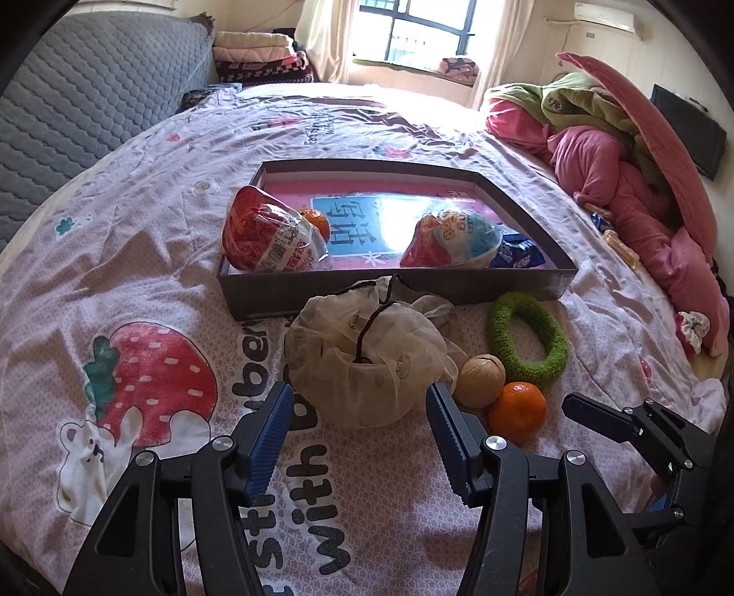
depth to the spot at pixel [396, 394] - 12.5 centimetres
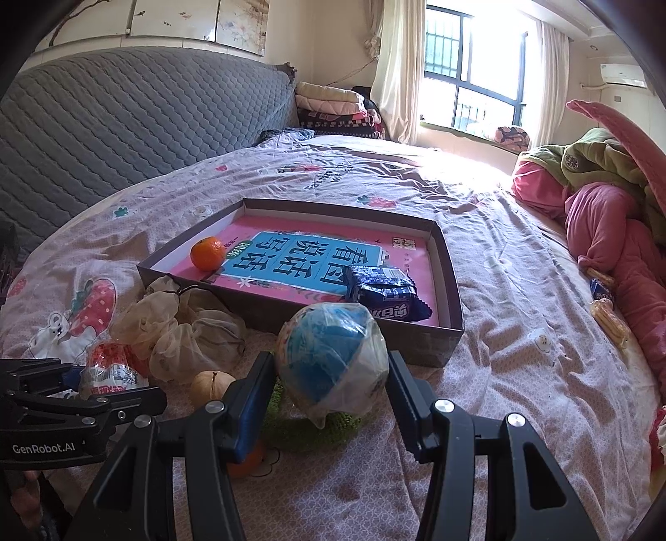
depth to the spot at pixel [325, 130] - 166.9 centimetres
